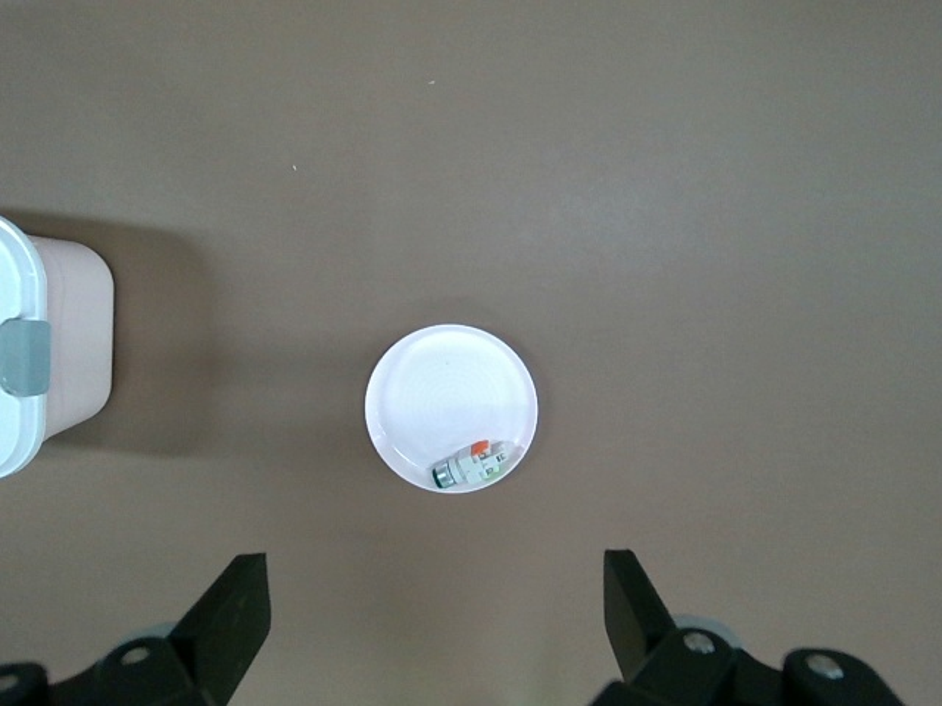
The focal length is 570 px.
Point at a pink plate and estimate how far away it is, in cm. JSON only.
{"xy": [449, 386], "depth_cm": 61.9}
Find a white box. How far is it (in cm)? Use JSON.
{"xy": [66, 333], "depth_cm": 53.0}
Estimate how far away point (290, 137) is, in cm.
59.1
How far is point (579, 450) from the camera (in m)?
0.63
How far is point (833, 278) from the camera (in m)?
0.59
